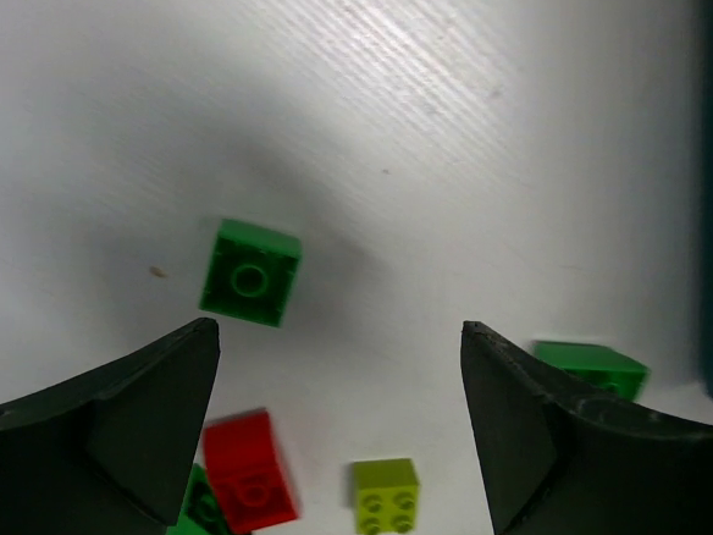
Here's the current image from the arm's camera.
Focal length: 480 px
how far is pixel (550, 125) from pixel (506, 176) in real life
In centimetres, please. Leave out the unit.
Answer: 2.6
between pixel (481, 48) and pixel (674, 313) which is further from camera
Answer: pixel (674, 313)
Can you tell how far pixel (169, 231) is from the camera? In centimetres, please. Leave out the unit.
Answer: 19.0
